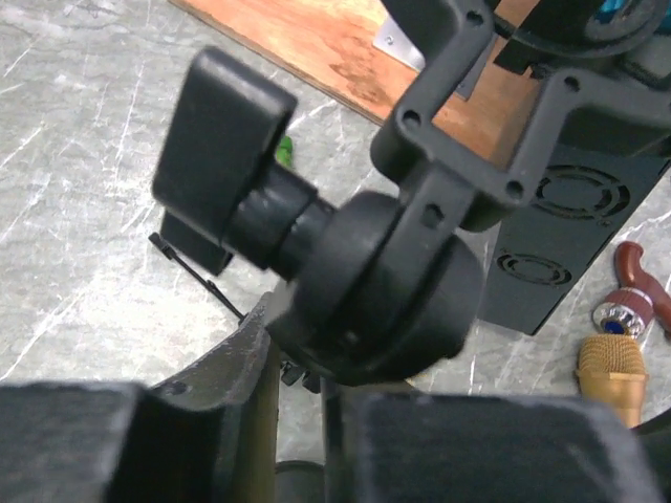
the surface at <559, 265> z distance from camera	22.3 cm
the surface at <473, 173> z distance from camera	10.5 cm
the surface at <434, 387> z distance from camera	35.7 cm
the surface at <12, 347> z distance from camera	30.0 cm
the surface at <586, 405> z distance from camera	3.5 cm
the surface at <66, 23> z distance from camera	36.0 cm
